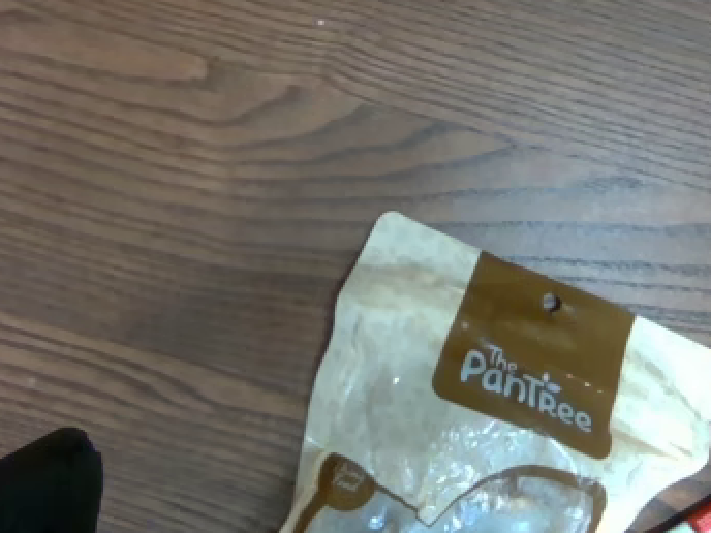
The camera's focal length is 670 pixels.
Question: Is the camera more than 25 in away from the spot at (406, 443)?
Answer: Nope.

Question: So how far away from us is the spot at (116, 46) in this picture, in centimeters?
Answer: Approximately 29.5 cm.

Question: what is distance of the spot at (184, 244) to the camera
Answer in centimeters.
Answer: Approximately 29.0 cm.

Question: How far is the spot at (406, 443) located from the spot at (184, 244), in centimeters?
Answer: Approximately 12.2 cm.

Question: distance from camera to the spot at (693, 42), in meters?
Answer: Approximately 0.269 m.

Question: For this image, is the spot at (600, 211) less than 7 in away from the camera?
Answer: Nope.

